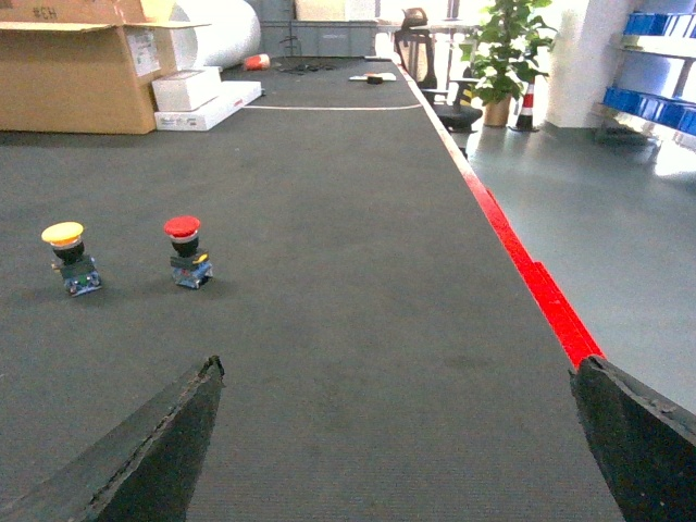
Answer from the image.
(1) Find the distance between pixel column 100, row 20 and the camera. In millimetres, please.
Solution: 1021 millimetres
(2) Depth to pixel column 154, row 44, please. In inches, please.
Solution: 44.6 inches
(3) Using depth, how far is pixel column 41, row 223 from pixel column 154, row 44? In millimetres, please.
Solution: 697 millimetres
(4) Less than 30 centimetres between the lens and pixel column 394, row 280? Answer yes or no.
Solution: No
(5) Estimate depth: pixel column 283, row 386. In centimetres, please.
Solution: 38.3 centimetres
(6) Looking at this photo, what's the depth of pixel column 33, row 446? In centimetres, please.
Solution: 33.0 centimetres
